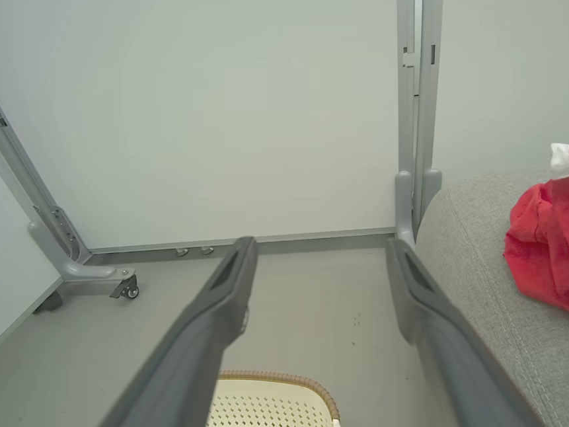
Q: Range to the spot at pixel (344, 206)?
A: 84.7 centimeters
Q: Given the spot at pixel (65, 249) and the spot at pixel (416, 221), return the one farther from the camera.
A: the spot at pixel (65, 249)
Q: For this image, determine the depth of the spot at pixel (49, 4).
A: 69.8 centimeters
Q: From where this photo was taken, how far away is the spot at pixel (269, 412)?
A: 49.9 centimeters
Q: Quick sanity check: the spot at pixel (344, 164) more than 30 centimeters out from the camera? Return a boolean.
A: true
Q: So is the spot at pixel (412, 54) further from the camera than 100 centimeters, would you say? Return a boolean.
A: false
